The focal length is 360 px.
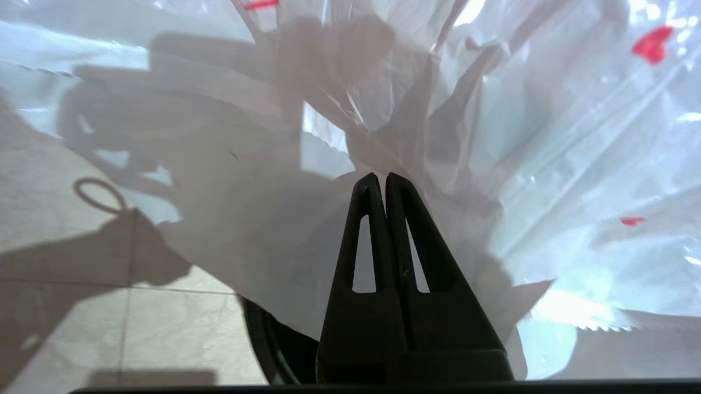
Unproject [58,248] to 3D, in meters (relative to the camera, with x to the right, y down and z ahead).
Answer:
(-0.352, 0.058, 0.425)

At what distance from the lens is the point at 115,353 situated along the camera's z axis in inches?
17.97

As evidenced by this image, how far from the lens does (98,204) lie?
427 mm

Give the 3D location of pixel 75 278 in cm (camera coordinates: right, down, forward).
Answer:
(-33.9, 9.6, 43.4)

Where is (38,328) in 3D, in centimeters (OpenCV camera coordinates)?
(-38.3, 15.7, 43.2)

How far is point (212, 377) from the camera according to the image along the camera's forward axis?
49.1 centimetres

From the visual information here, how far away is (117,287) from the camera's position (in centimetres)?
44.6

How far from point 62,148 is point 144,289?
0.193 metres

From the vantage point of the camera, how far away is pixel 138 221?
1.447 feet

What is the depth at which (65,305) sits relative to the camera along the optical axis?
0.435 metres

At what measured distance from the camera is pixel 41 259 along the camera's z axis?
422mm

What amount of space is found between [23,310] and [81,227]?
121 mm

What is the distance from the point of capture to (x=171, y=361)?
0.474 metres

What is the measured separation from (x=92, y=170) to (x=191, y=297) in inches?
7.72

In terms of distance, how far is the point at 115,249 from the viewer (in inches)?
17.28

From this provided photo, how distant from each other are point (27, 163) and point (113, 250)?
133 mm

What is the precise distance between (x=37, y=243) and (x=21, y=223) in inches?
1.09

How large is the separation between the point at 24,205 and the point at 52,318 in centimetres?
14.2
